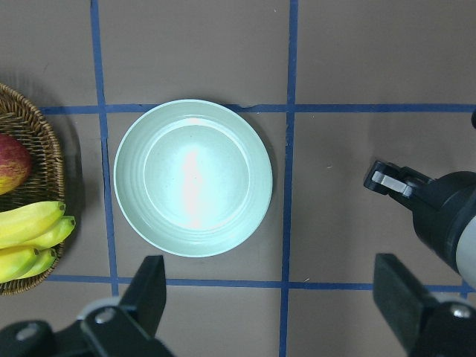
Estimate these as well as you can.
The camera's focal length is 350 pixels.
Distance, please: fingertips to the plate at (194, 175). Approx. 29.6 cm
